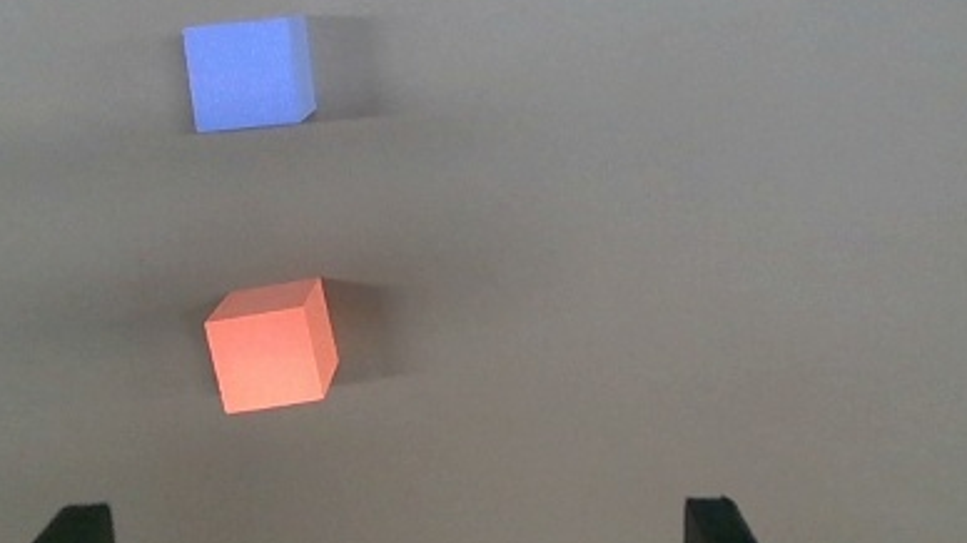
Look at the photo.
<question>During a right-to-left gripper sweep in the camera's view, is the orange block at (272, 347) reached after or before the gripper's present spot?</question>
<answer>after</answer>
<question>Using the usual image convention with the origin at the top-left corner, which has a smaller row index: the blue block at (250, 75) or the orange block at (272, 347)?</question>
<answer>the blue block</answer>
